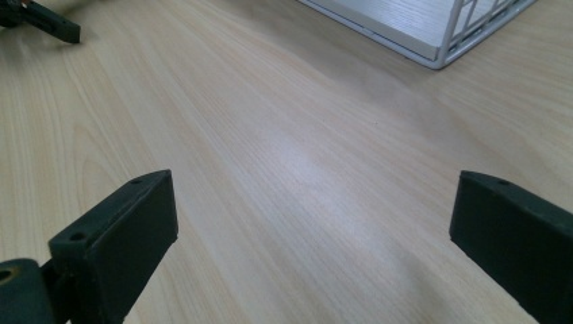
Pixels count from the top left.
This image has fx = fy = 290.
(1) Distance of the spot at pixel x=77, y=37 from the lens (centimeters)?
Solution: 28.0
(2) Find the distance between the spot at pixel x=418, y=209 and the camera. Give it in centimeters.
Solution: 13.9
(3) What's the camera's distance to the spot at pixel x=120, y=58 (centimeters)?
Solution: 25.9
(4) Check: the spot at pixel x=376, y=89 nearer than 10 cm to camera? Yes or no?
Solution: no
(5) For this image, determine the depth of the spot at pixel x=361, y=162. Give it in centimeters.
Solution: 15.9
